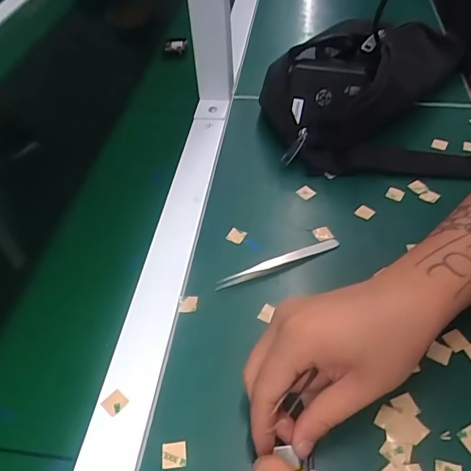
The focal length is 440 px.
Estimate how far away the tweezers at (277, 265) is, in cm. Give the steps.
Edges: (215, 286), (336, 240)
Actual size parallel to the image plane: about 11.4 cm
Size in the image = sqrt((336 - 215)^2 + (286 - 240)^2) = 129 px
Distance from the camera = focal length * actual size / size in the image = 440 * 11.4 / 129 = 38.9 cm
